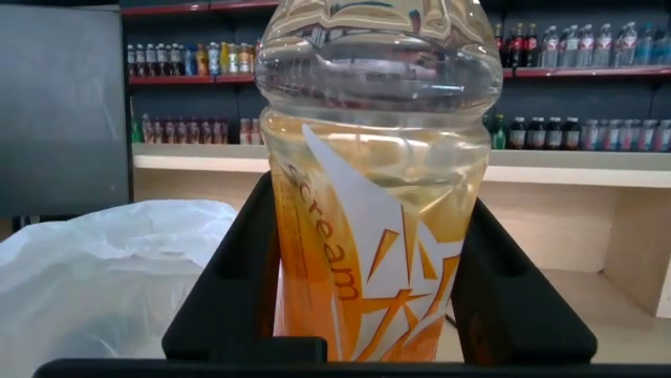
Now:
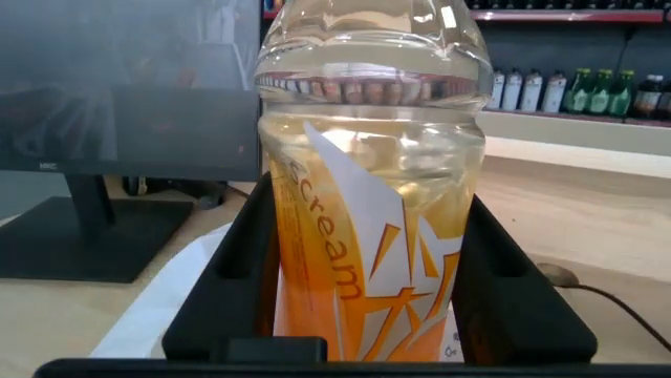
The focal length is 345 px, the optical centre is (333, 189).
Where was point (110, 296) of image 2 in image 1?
out of view
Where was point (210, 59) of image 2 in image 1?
[82, 118]
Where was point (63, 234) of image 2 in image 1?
out of view
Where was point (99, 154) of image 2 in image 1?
out of view
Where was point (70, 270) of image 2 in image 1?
out of view
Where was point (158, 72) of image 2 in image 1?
[38, 130]
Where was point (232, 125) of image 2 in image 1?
[102, 168]
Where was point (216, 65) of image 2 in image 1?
[88, 122]
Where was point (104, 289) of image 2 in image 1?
out of view
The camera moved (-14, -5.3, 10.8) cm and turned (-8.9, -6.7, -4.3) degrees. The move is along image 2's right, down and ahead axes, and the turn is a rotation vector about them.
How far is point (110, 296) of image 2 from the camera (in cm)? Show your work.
Same point in image 1: out of view, so can't triangulate
Depth ~ 36.6 cm
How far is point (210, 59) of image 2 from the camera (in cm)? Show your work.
Same point in image 1: (82, 118)
Lens distortion: small
Corrected for the turn = (82, 118) rotated by (8.9, 6.7, 4.3) degrees = (137, 50)
Parallax in x = 137 - 210 = -73 px
Pixels from centre = 137 - 333 = -196 px
Depth = (focal length * move right - pixels from centre * move ahead) / parallax = (345 * (-14) - (-196) * 10.8) / (-73) = (-4830 - (-2116.8)) / (-73) = -2713.2 / (-73) = 37.2 cm
